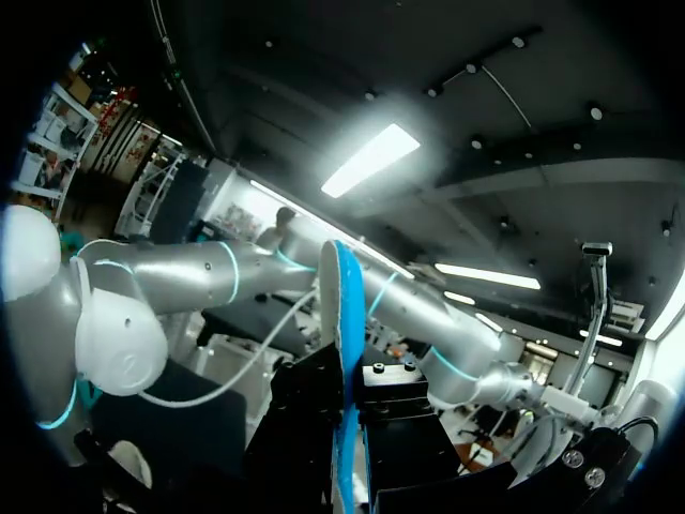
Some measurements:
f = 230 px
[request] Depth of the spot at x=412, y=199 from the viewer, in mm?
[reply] ~3178 millimetres
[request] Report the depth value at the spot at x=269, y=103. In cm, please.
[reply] ~274 centimetres
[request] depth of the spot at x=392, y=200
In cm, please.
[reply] ~357 centimetres
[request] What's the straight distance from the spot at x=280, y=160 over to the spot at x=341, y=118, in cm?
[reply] ~209 centimetres
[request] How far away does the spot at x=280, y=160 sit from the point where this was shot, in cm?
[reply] ~418 centimetres
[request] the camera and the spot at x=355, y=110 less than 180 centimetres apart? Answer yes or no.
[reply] No
